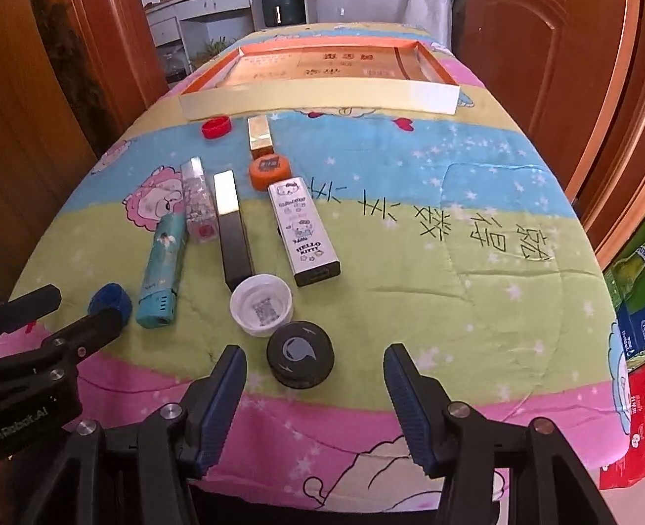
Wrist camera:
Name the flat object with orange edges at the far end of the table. An open shallow box or tray
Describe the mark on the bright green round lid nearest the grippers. That lid is black, with a pale curved mark.
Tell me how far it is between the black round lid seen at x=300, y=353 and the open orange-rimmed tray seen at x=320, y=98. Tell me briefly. Around 25.2 cm.
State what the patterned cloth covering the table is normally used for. It is used to protect and decorate a table's surface.
